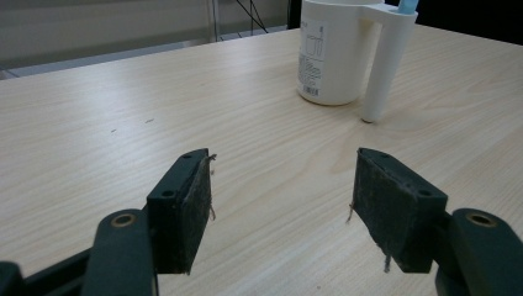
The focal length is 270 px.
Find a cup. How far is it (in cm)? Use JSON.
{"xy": [341, 26], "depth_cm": 23.5}
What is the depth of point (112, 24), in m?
1.33
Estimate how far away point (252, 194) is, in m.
0.18
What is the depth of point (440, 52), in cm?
44.0
